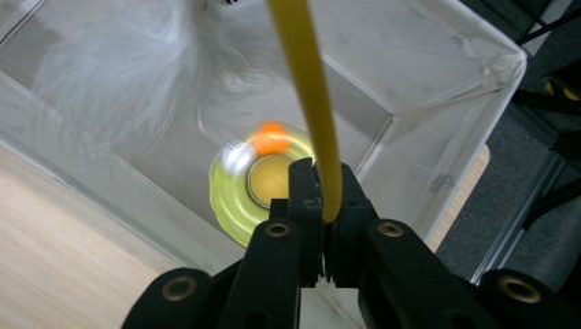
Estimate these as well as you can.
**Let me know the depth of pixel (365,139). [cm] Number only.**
41.2

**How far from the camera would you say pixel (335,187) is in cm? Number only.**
7.6

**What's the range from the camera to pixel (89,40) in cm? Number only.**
37.2

